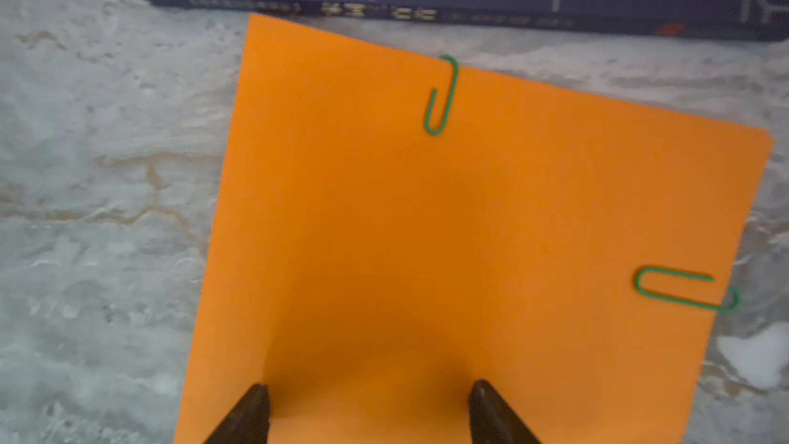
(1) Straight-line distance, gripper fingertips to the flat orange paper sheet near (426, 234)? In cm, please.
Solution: 5
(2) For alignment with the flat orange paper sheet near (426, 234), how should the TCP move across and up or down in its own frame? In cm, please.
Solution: 1 to the right, 4 up
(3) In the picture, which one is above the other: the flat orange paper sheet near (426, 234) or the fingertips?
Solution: the flat orange paper sheet near (426, 234)
